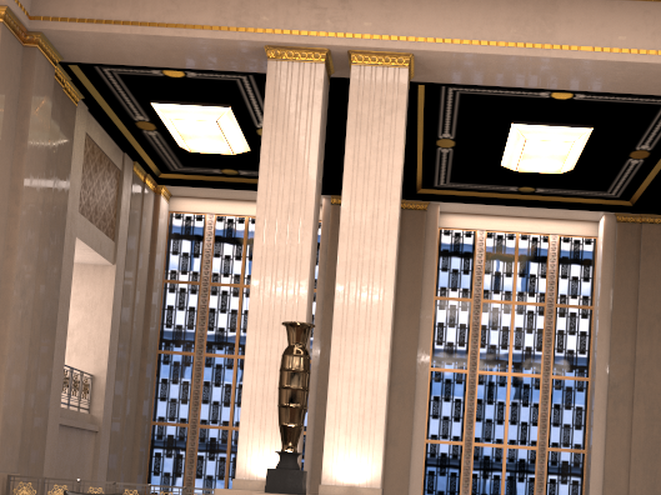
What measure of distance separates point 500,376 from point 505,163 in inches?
171

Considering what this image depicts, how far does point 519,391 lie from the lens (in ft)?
65.8

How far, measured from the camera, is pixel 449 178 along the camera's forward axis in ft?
63.2

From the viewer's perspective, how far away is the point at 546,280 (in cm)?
2046

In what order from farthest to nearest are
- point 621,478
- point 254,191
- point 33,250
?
point 254,191 → point 621,478 → point 33,250

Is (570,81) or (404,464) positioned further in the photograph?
(404,464)

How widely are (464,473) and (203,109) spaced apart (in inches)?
318

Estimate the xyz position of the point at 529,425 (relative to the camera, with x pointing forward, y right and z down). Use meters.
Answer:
(19.91, 3.66, 3.26)

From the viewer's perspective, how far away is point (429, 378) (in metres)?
20.2

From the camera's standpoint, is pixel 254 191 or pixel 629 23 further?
pixel 254 191

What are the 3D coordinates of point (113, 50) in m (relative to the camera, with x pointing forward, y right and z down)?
(14.52, -2.72, -2.43)

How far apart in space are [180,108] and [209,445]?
6.70 m

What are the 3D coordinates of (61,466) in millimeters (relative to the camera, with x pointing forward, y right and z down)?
(16209, -3974, 3236)

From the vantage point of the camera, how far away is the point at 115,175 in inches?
730

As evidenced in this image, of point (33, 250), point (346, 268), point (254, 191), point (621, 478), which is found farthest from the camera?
point (254, 191)

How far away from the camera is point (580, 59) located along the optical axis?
1348 cm

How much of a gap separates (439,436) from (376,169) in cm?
794

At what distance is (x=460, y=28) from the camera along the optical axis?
13.7 meters

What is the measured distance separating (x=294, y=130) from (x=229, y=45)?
1.34m

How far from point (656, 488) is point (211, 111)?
9943 mm

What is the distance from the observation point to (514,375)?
2011cm

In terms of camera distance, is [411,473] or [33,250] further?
[411,473]

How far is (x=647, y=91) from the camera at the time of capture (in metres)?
14.3
